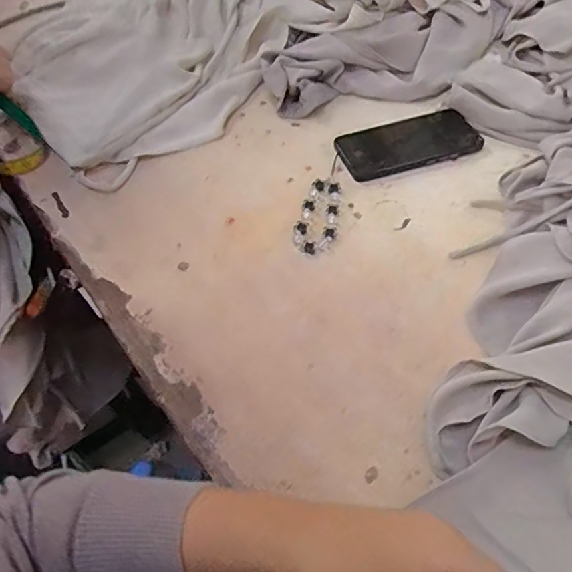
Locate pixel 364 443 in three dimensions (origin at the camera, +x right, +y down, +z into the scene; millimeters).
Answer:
(61, 123, 398)

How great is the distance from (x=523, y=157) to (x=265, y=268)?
328 millimetres

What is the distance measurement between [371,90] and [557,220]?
29.8 centimetres

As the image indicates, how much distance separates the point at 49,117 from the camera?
64.2cm

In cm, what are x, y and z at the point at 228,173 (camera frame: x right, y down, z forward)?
(-6.7, -13.0, 59.3)

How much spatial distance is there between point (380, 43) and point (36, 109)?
0.460 m

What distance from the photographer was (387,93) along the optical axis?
0.663 meters

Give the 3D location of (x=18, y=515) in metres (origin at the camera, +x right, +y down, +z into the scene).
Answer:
(-0.161, 0.138, 0.306)

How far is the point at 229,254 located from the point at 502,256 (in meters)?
0.268

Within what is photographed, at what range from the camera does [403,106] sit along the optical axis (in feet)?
2.127

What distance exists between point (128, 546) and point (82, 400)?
1.635ft

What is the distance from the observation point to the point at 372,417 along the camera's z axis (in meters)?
0.411

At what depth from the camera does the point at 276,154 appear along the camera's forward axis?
60.7 centimetres

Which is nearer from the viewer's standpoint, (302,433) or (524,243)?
(302,433)

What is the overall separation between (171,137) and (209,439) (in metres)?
0.388

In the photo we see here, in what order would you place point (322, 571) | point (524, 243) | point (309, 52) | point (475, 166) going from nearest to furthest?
point (322, 571), point (524, 243), point (475, 166), point (309, 52)

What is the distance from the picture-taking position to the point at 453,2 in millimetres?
756

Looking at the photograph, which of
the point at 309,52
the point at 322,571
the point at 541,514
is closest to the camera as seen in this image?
the point at 322,571

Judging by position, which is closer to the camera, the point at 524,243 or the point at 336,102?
the point at 524,243

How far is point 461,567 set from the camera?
23.4 centimetres

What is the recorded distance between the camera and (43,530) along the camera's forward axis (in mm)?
296

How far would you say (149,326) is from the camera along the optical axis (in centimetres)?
47.2
